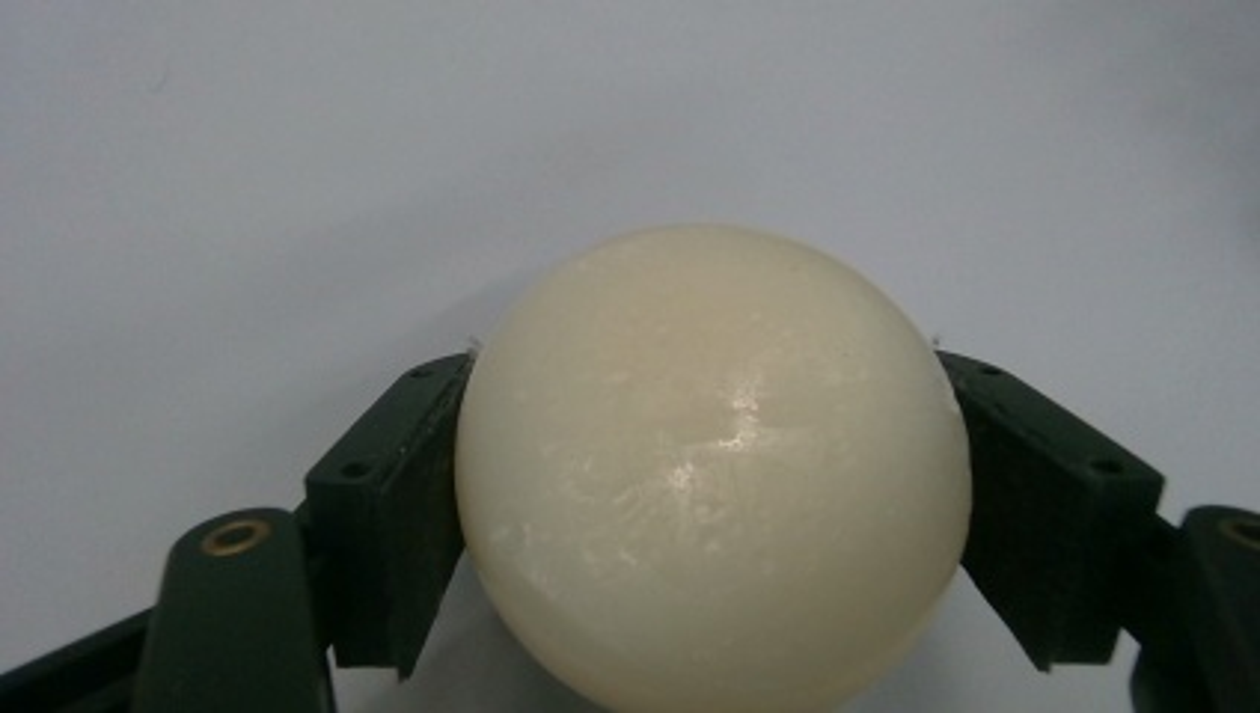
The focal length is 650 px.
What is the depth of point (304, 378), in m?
0.117
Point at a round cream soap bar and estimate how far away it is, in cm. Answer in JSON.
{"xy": [714, 473], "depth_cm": 6.8}
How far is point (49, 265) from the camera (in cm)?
12.3
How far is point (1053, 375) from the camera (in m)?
0.131
